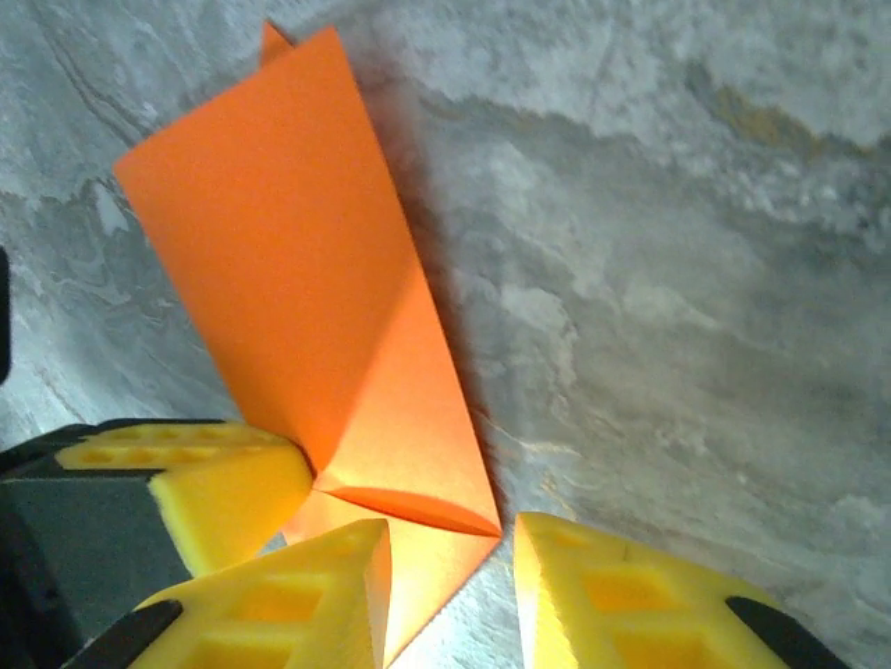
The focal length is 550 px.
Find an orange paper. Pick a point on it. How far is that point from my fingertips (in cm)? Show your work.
Where the fingertips would meet: pixel (453, 541), depth ≈ 9.3 cm
Orange paper: pixel (265, 201), depth ≈ 11.7 cm
Forward = object depth − fingertip depth = 11.7 − 9.3 = 2.4 cm
Right of the fingertips ≈ -4.0 cm
Down from the fingertips ≈ -6.4 cm
Straight-line distance = √(forward² + right² + down²) = √(2.4² + (-4.0)² + (-6.4)²) = 7.9 cm
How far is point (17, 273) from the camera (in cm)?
29.2
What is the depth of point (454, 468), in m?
0.115
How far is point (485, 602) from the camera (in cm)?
12.7
